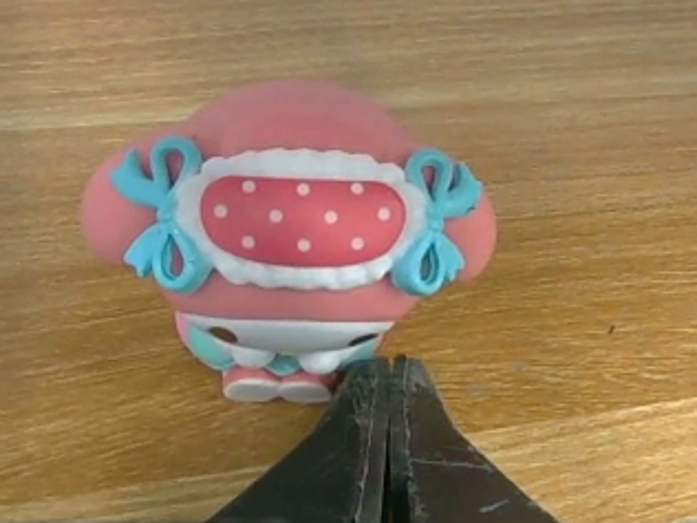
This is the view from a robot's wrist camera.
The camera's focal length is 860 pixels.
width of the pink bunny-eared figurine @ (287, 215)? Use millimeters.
about 39 mm
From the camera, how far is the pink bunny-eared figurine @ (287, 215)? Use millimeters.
about 107 mm
